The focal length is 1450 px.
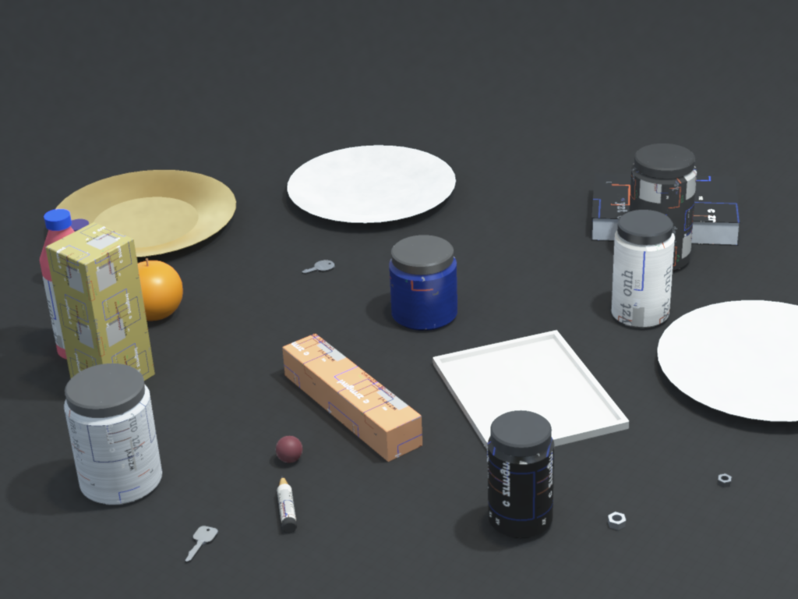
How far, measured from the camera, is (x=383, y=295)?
1865 mm

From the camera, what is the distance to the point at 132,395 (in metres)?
1.474

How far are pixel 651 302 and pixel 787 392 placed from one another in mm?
200

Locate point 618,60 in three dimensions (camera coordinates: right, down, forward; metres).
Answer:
(0.377, -0.411, 2.493)

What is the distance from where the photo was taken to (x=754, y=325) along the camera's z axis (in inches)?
69.11

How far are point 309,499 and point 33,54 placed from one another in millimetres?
1401

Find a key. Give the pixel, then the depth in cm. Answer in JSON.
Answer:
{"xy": [201, 539], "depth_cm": 146.9}

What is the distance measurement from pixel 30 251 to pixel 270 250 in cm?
33.6

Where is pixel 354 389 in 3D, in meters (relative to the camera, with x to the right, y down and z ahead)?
(-0.050, 0.100, 1.616)

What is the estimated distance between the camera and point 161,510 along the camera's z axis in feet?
4.973

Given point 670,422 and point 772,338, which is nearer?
point 670,422

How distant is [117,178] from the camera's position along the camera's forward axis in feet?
7.018

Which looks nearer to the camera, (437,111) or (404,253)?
(404,253)

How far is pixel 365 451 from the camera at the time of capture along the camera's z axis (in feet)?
5.210

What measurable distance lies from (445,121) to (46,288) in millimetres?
812

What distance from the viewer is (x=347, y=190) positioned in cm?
211.0

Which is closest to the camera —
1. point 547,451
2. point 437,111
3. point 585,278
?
point 547,451

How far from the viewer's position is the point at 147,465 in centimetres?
151.7

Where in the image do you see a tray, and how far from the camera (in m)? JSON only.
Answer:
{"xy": [531, 386], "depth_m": 1.674}
